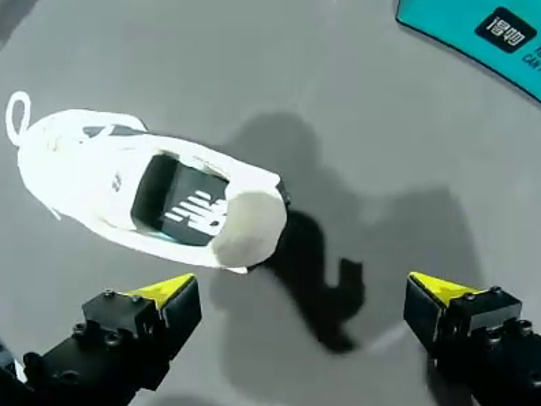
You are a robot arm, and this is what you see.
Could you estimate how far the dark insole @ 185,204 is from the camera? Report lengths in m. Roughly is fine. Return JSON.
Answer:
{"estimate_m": 0.22}
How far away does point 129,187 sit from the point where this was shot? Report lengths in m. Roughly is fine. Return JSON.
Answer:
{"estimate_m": 0.16}
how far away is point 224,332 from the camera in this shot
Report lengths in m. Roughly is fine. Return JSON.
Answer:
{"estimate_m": 0.26}
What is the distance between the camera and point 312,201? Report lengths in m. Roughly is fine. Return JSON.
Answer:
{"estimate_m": 0.26}
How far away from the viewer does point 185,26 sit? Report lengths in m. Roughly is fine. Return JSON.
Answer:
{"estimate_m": 0.27}
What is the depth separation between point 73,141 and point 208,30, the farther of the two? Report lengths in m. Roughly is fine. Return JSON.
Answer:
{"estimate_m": 0.09}
